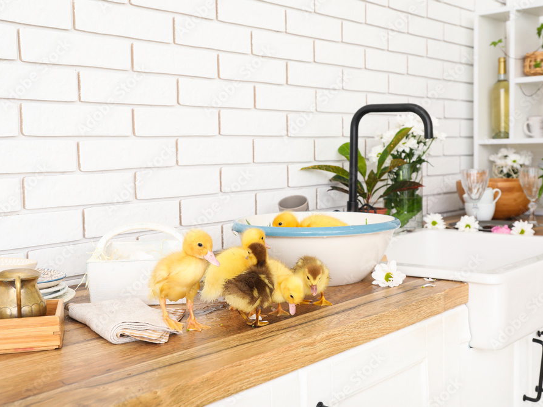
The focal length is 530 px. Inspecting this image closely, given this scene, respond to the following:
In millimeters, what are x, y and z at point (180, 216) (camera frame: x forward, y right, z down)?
(1332, -228, 34)

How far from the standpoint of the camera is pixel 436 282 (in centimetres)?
105

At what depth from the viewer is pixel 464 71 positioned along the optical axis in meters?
2.26

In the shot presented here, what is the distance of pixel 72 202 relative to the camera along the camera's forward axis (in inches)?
44.5

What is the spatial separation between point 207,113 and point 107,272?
582 millimetres

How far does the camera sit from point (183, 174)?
1324 millimetres

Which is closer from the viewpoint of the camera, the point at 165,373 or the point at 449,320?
the point at 165,373

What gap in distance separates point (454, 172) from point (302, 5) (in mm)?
1037

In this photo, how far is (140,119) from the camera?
1.23 metres

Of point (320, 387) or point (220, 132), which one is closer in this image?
point (320, 387)

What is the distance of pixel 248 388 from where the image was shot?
2.24 ft

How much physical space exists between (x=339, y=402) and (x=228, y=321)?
21 centimetres

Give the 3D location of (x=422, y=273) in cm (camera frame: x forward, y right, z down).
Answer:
(110, 31, 14)

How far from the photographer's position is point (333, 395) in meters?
0.79

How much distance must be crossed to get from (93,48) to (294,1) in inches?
26.1

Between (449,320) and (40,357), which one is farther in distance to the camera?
(449,320)

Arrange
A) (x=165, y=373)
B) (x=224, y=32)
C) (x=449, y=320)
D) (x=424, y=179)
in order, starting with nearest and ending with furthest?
(x=165, y=373) → (x=449, y=320) → (x=224, y=32) → (x=424, y=179)

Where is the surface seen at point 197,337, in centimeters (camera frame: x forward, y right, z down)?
(76, -11, 19)

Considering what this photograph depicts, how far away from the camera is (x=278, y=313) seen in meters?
0.86

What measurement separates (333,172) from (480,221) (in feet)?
2.10

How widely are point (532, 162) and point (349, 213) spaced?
4.72ft

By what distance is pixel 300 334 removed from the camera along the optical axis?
0.76m

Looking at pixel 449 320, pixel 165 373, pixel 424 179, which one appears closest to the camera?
pixel 165 373
